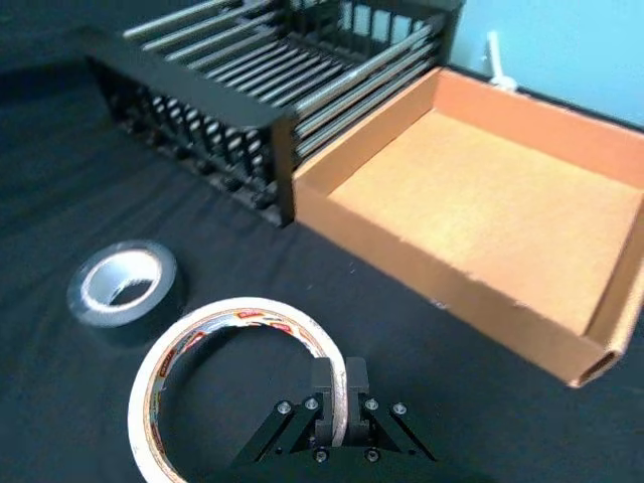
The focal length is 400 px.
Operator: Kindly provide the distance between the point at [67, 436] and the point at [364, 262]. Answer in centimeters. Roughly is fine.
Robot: My estimate is 19cm.
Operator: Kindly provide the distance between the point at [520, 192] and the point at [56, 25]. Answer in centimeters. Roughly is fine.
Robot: My estimate is 63cm.
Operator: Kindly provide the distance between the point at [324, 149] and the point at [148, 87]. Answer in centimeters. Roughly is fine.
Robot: My estimate is 12cm.
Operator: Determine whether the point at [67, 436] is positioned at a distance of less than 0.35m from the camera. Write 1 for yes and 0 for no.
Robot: 1
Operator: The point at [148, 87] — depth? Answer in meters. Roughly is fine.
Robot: It's about 0.25m away.
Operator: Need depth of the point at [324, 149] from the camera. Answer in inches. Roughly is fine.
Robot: Somewhere near 11in.
